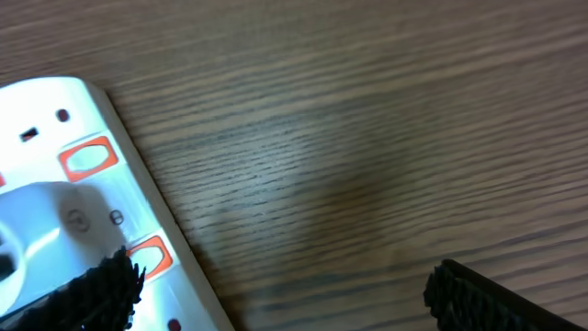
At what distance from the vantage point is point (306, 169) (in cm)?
15.9

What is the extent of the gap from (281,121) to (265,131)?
10 millimetres

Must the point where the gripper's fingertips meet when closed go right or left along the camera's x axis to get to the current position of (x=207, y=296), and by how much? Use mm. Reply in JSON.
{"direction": "left", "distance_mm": 40}

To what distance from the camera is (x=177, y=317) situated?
0.131 m

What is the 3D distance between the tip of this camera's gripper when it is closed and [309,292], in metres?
0.067

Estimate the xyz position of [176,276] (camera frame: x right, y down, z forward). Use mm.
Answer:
(-52, 51, 135)

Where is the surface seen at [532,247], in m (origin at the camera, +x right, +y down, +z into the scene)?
(0.125, 0.043, 0.153)

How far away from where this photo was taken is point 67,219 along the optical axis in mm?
108

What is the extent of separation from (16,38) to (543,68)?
11.59 inches

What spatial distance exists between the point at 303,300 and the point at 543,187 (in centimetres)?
13.9

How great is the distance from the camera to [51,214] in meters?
0.105

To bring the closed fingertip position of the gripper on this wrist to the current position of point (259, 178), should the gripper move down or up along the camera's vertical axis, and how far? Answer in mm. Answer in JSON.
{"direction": "up", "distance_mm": 27}

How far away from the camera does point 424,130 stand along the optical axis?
0.522 ft

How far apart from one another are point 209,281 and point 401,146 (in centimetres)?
12.3

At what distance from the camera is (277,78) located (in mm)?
164

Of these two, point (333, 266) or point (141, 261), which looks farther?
point (333, 266)

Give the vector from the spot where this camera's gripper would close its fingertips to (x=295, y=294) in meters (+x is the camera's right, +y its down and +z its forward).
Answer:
(0.002, 0.032, 0.058)

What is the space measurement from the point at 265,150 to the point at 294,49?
5.9 cm

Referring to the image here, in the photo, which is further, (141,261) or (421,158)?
(421,158)

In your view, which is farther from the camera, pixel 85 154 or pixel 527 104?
pixel 527 104

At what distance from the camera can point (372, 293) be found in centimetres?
15.2

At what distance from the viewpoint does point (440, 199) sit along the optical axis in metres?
0.156

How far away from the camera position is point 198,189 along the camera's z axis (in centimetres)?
15.9

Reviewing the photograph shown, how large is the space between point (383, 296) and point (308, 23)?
5.98 inches

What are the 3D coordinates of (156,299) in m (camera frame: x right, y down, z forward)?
(-0.059, 0.059, 0.130)
